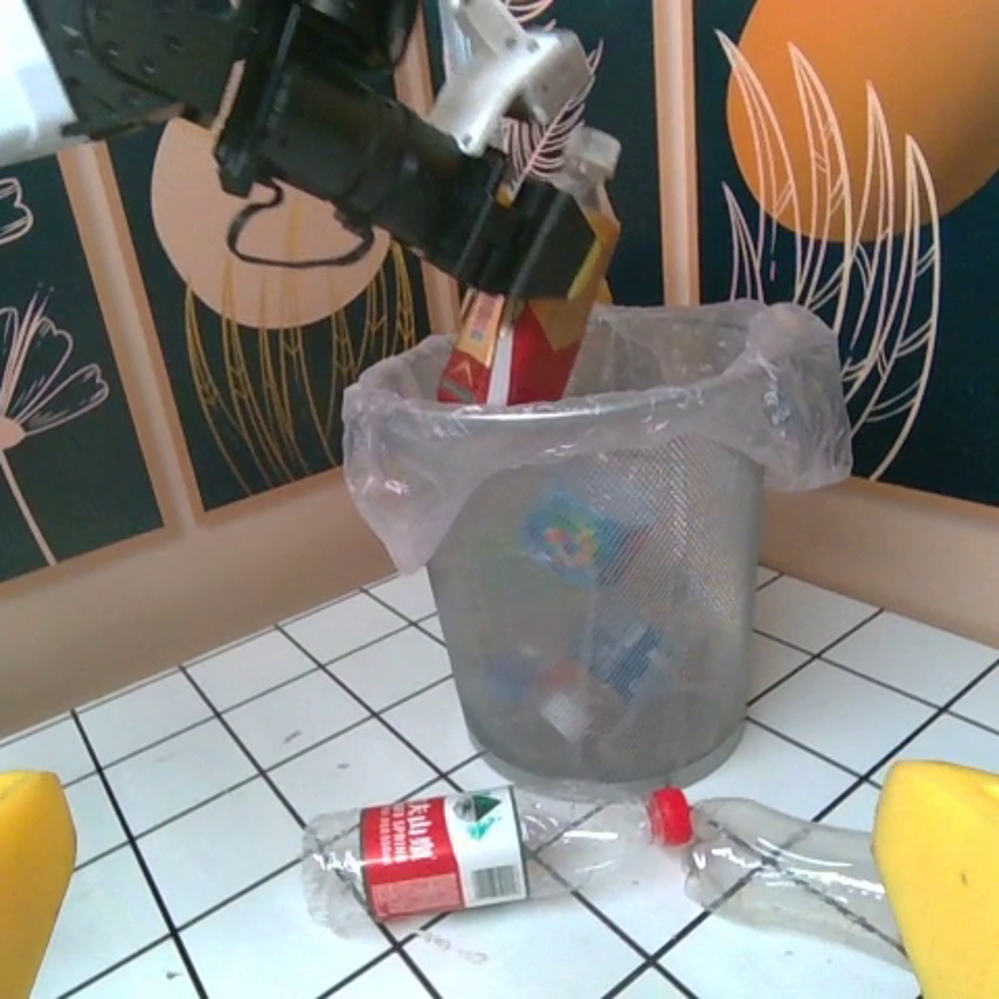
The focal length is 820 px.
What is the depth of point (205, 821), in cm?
58.2
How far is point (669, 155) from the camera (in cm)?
74.3
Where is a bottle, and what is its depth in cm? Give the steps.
Location: (433, 854)
Edge pixels: (305, 879), (690, 809)
Size in the image = √((690 − 305)² + (879 − 809)²) = 391 px
Physical size ≈ 23.0 cm
Depth = focal length × physical size / size in the image = 820 × 23.0 / 391 = 48.2 cm
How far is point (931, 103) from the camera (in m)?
0.559
